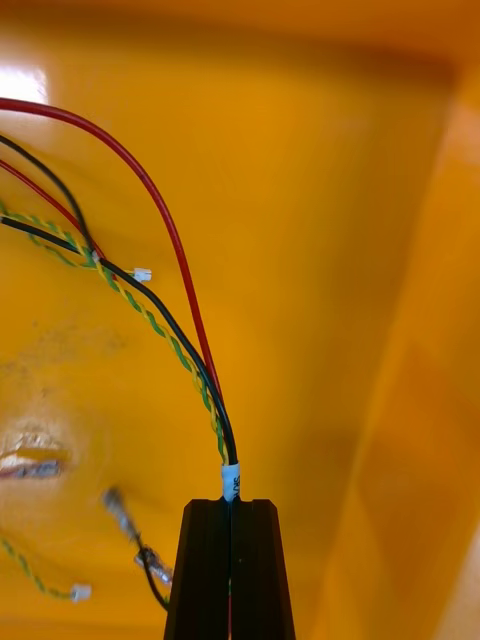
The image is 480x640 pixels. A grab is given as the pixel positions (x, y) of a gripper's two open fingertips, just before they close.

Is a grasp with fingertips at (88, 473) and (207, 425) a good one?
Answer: No

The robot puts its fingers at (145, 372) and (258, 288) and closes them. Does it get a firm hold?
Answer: Yes

